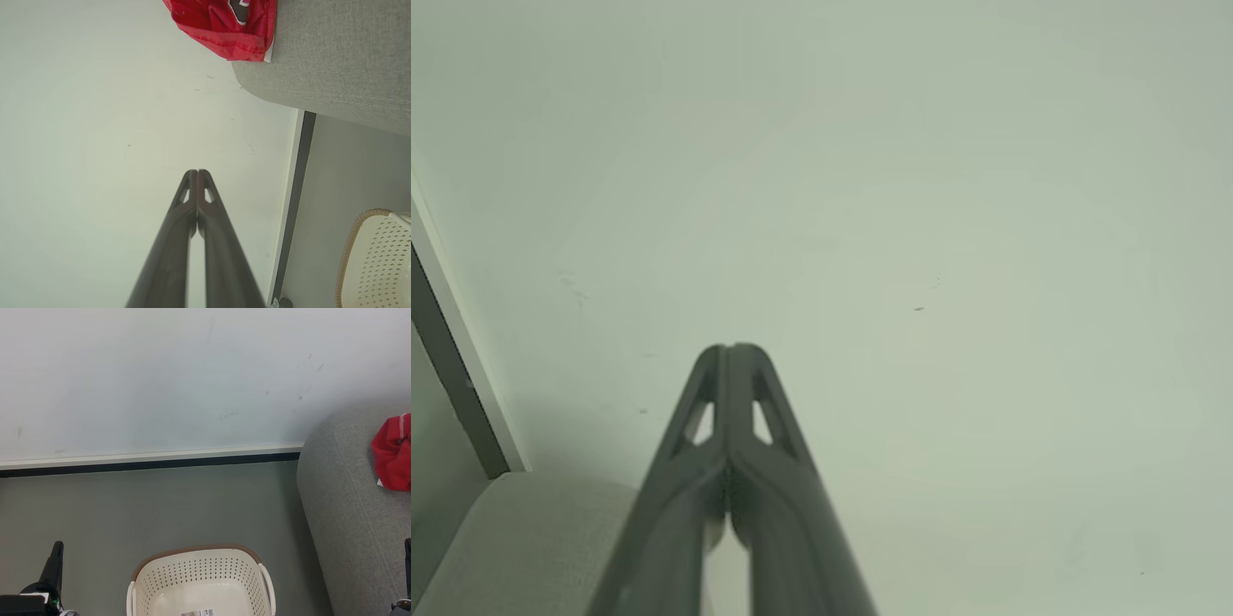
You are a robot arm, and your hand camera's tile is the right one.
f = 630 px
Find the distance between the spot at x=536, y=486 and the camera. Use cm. 78.4 centimeters
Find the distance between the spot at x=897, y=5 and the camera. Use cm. 54.5 centimeters
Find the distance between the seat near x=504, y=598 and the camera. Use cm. 55.5 centimeters
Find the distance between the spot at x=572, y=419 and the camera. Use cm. 74.1 centimeters
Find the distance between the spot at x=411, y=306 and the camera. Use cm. 64.1 centimeters
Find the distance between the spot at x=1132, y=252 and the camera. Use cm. 67.4 centimeters
